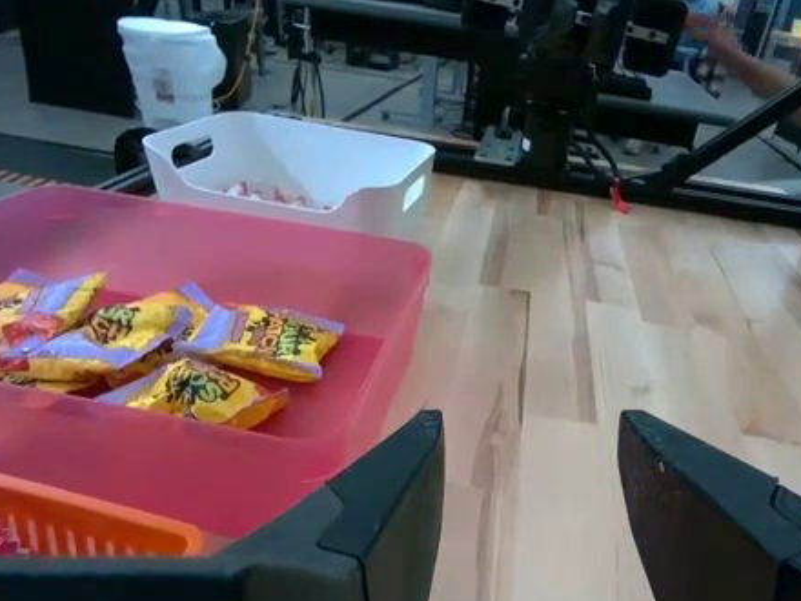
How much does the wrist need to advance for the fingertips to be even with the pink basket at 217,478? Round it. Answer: ~9 centimeters
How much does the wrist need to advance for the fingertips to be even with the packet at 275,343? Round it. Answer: ~21 centimeters
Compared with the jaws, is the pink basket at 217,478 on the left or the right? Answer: Left
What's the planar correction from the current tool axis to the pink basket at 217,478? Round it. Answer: Left: 11 centimeters, down: 7 centimeters
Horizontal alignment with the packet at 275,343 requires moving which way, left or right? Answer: Left
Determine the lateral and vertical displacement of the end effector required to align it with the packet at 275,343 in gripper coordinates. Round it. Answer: Left: 13 centimeters, down: 6 centimeters
